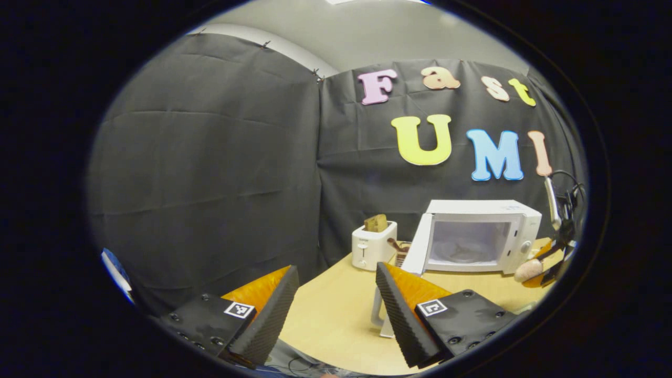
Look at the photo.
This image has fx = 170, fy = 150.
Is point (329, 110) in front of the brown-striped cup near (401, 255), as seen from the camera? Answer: no
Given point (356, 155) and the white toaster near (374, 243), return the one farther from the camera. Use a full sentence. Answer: Depth comparison of point (356, 155) and the white toaster near (374, 243): the farther is point (356, 155).
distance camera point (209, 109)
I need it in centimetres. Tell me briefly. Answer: The depth of point (209, 109) is 45.7 centimetres.
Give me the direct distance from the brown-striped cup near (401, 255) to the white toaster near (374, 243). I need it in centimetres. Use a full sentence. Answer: The real-world distance between the brown-striped cup near (401, 255) and the white toaster near (374, 243) is approximately 12.5 centimetres.
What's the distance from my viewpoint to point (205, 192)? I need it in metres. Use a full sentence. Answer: Relative to the camera, point (205, 192) sits at a depth of 0.493 metres.
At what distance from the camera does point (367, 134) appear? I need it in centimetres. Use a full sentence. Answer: From where the picture was taken, point (367, 134) is about 96.3 centimetres away.
